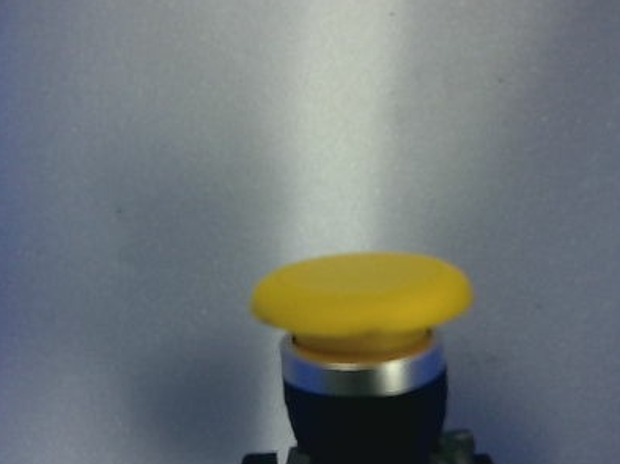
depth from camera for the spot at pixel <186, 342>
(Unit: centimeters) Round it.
~18 centimeters
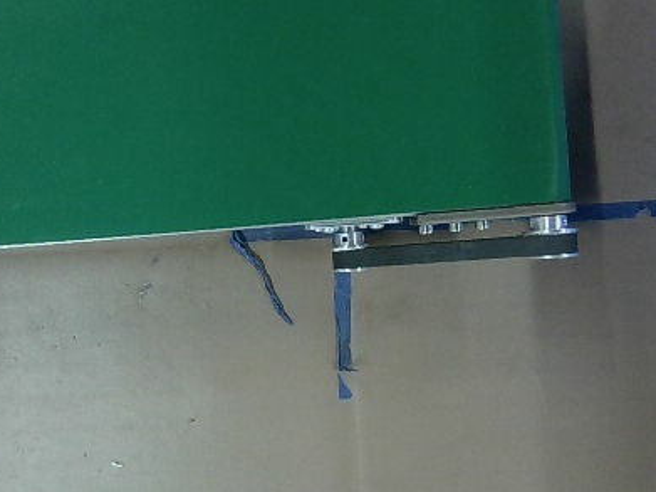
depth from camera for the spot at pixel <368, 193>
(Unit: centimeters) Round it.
~39 centimeters
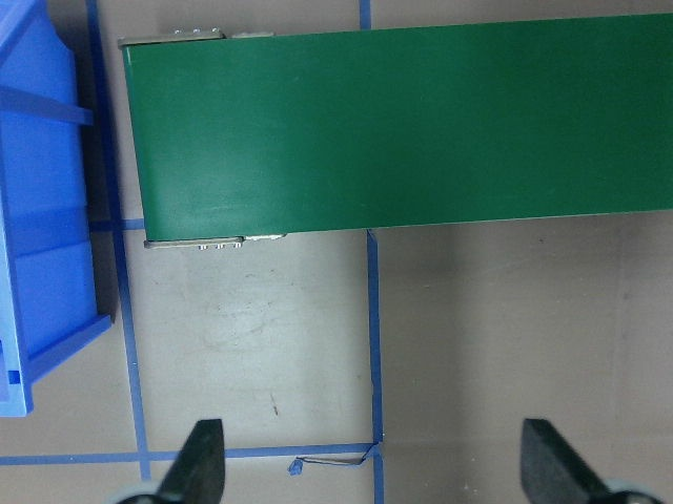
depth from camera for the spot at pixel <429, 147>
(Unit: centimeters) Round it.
~38 centimeters
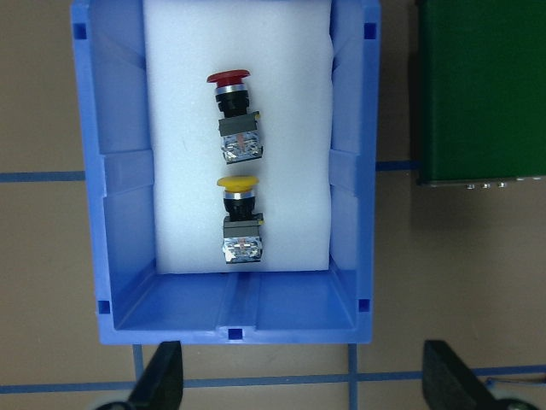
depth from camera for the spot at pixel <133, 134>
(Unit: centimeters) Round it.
~34 centimeters
